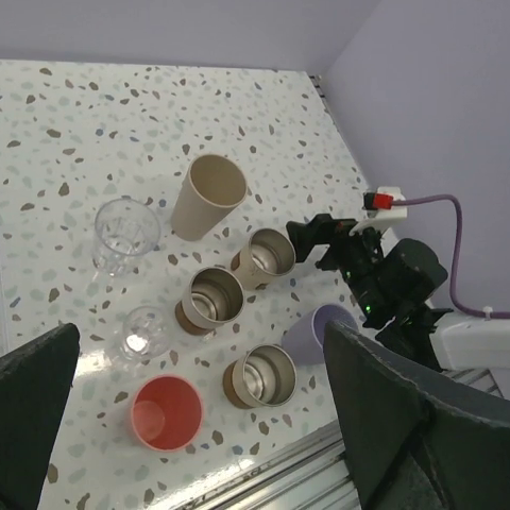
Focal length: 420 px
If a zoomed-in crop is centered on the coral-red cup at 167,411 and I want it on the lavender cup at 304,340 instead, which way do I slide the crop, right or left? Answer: right
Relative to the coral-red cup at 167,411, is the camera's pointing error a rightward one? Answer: yes
